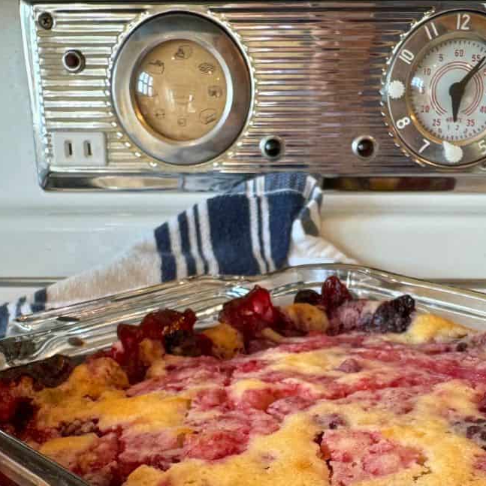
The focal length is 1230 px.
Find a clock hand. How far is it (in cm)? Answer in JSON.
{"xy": [462, 87], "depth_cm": 61.4}
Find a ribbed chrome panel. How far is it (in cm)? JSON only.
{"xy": [322, 79], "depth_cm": 62.3}
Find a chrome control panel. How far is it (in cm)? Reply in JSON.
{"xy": [323, 89], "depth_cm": 62.4}
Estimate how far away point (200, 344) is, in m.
0.519
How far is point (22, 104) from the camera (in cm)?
64.1
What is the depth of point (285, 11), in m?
0.609
